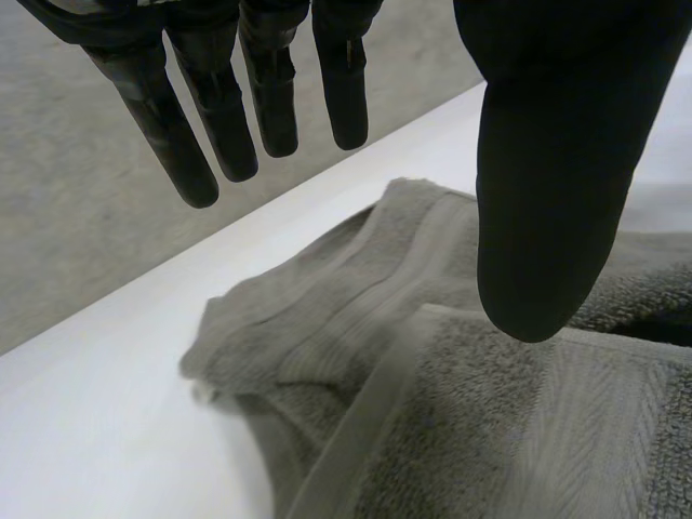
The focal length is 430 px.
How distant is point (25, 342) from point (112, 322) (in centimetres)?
17.5

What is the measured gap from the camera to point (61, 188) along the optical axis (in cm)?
58.3

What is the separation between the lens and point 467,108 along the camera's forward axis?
0.77 m

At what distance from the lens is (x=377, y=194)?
21.17 inches

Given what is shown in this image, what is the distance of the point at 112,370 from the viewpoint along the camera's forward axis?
435 mm

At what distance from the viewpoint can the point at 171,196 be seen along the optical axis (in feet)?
2.15

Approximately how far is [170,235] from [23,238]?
18.9cm

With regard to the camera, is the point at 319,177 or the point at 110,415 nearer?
the point at 110,415

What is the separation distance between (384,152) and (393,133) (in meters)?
0.12

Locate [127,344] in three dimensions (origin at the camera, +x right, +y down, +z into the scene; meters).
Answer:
(-0.246, 0.091, 0.472)

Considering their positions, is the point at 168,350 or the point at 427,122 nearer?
the point at 168,350

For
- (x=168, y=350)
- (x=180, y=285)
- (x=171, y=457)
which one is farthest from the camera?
(x=180, y=285)

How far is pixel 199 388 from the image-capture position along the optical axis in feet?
1.18

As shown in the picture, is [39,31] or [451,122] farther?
[451,122]

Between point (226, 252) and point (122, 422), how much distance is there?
0.28 meters

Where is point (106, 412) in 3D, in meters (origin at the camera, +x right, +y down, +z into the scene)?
(-0.217, 0.135, 0.380)

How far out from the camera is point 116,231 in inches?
24.77

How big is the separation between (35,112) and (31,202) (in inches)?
4.65

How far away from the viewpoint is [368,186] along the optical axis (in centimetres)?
58.3

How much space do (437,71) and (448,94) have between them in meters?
0.05

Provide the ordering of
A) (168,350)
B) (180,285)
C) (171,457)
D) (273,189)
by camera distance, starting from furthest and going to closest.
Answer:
(273,189), (180,285), (168,350), (171,457)

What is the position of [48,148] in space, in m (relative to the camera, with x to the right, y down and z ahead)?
(-0.402, -0.154, 0.566)

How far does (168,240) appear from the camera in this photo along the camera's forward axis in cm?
66.8
